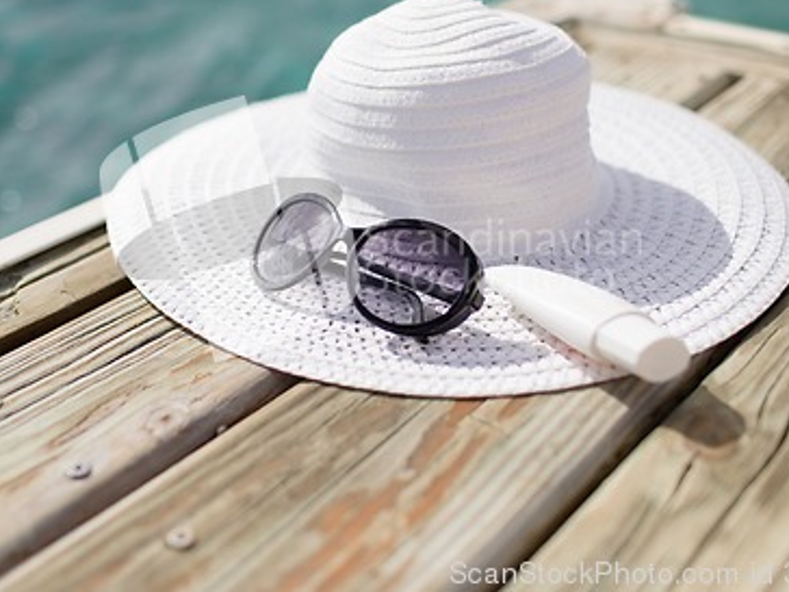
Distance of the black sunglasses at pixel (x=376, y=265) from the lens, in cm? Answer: Around 87.2cm
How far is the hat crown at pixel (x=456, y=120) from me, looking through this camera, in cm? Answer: Around 88.2cm
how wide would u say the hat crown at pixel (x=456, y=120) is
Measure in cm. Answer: Around 17.9cm
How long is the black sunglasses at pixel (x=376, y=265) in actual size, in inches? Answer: Around 5.3in
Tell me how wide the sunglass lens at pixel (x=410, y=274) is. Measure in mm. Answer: Around 66mm
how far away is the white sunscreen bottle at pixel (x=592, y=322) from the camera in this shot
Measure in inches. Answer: Around 31.9in
